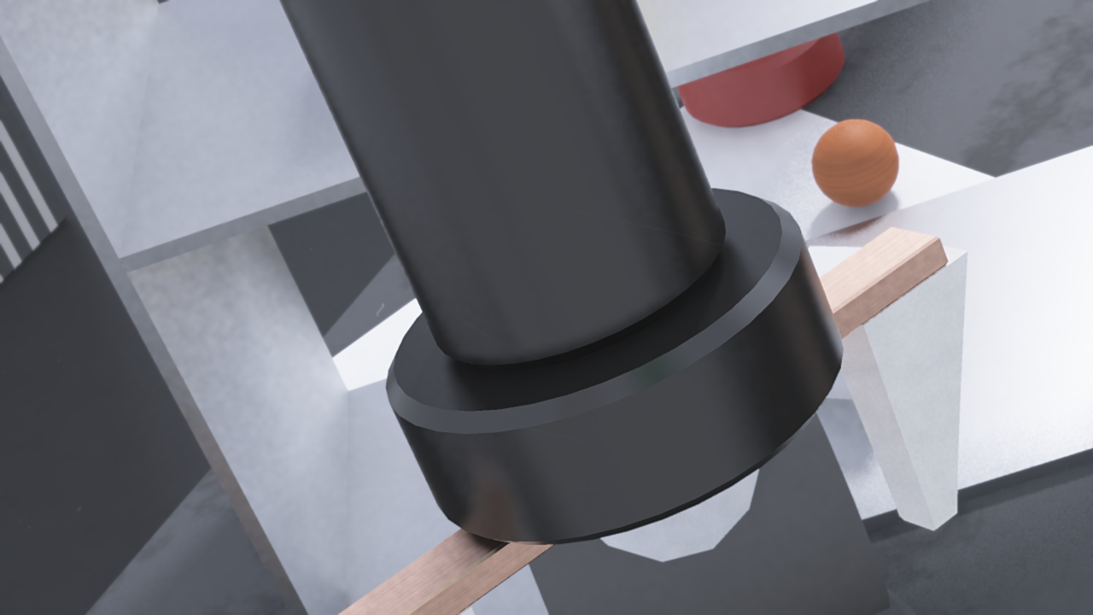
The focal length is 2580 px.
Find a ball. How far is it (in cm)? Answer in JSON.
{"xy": [855, 163], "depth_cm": 123.7}
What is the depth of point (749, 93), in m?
1.347
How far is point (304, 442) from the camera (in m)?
1.161
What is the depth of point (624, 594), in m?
0.875
